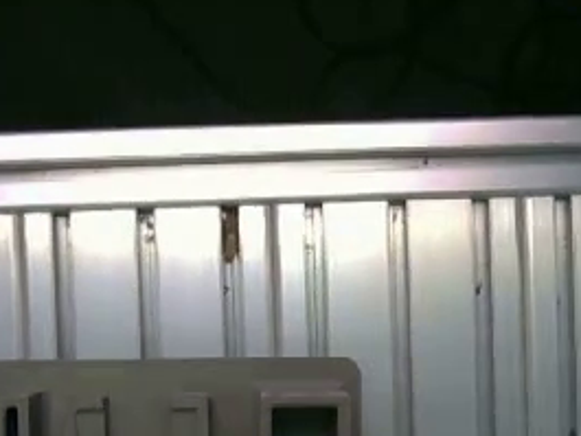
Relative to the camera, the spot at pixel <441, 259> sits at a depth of forty-one centimetres.
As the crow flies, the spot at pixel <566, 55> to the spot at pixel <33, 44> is seventy-four centimetres.
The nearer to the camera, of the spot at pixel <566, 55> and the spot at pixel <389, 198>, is the spot at pixel <389, 198>.
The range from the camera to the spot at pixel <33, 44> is one hundred twenty-four centimetres.
